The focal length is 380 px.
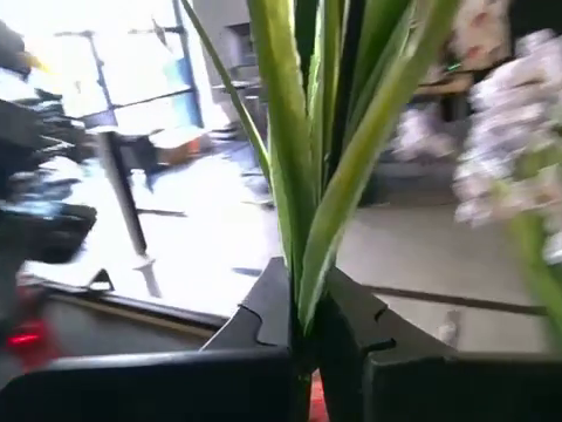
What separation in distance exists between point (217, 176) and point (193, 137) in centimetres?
81.5

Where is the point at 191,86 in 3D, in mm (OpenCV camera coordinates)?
(-1093, -1521, 4613)

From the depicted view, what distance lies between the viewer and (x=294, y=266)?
0.09 metres

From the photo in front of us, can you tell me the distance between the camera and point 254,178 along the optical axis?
398.2 centimetres

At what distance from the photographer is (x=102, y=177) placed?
253.5 cm

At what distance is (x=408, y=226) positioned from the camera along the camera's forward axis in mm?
2630

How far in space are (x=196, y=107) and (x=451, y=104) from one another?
10.018ft

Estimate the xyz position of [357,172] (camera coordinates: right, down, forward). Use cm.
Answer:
(1.6, -0.8, 7.9)

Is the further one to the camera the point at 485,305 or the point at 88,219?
the point at 485,305

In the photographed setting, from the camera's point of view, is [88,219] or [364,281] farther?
[364,281]

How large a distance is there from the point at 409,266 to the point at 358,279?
0.30 meters

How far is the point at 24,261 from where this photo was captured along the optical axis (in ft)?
0.81

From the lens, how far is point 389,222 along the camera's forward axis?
8.951ft

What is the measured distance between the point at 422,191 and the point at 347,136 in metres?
3.27

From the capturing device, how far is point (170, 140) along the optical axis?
4.62 meters

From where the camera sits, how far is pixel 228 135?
4.99 metres

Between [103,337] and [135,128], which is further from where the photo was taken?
[135,128]

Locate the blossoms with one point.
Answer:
[532, 130]
